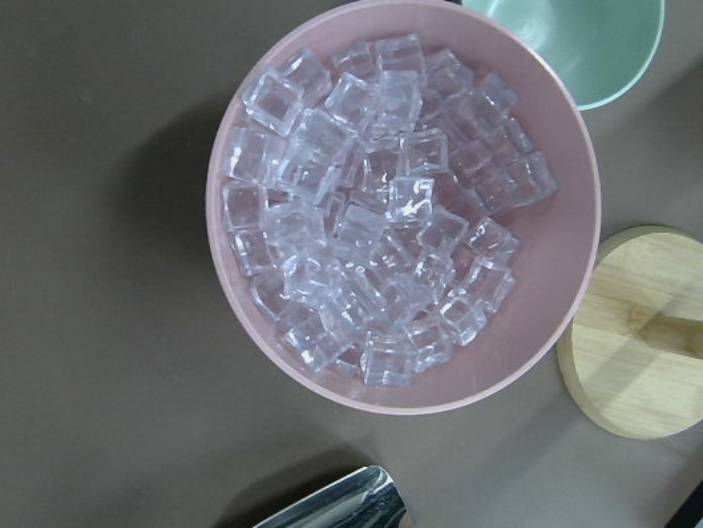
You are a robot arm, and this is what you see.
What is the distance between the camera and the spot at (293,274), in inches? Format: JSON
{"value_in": 12.2}

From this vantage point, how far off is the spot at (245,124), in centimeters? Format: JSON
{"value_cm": 28.0}

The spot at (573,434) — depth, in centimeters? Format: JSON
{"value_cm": 42.9}

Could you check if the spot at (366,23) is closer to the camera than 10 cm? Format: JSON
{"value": false}

